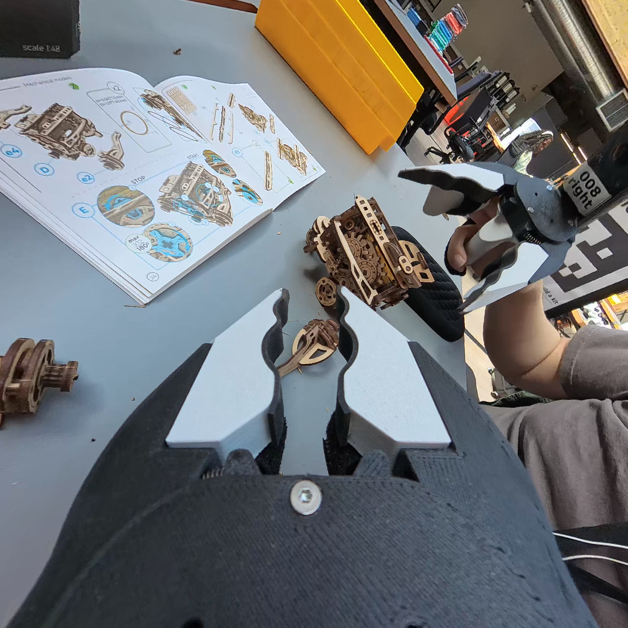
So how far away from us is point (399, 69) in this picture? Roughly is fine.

It's 0.53 metres away.

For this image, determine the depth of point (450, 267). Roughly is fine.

The depth is 0.33 metres.

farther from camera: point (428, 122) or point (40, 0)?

The more distant is point (428, 122).

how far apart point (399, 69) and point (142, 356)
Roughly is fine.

It comes to 0.70 metres.

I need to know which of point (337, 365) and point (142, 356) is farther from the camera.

Point (337, 365), I'd say.

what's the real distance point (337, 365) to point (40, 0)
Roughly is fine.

roughly 0.31 metres

